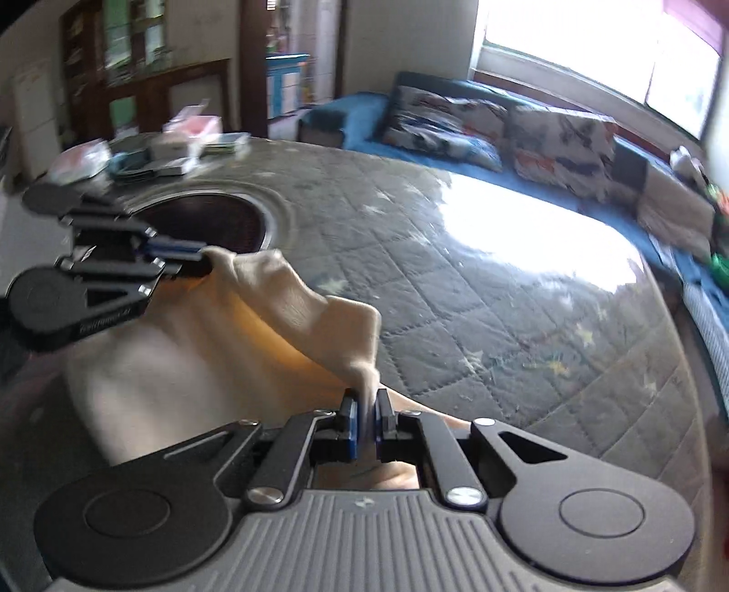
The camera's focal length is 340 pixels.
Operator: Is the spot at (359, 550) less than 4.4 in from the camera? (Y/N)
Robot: Y
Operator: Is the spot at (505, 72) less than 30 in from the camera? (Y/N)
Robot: N
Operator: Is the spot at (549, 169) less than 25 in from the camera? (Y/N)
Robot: N
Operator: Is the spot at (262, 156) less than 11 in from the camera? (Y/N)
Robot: N
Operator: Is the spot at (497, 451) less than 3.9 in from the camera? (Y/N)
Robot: Y
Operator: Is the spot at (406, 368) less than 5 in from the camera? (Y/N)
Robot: N
